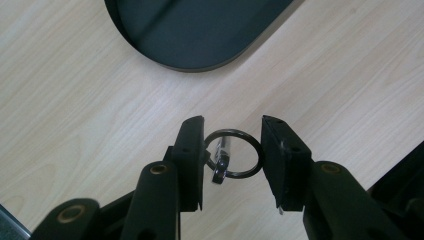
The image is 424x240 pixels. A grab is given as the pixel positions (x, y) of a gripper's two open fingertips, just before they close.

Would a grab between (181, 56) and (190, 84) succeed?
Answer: Yes

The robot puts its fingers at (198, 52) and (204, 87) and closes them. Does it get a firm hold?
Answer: Yes

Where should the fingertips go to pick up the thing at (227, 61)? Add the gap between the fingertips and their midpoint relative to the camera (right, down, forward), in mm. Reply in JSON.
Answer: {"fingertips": [[204, 56], [209, 82]], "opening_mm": 26, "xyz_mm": [-5, -50, 214]}

